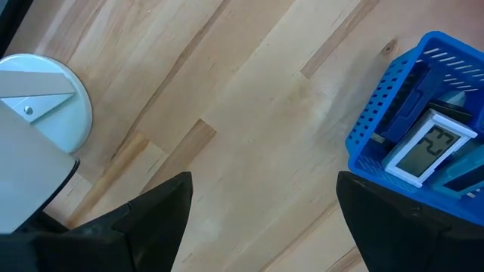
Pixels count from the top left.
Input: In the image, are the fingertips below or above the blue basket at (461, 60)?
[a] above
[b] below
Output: [b]
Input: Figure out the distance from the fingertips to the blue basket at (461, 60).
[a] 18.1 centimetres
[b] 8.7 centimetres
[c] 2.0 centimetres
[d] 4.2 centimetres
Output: [a]
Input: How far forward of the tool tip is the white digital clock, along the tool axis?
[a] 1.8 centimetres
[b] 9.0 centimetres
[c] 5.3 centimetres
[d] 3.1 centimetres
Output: [b]
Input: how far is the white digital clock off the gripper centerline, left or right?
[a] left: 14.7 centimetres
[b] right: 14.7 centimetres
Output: [b]
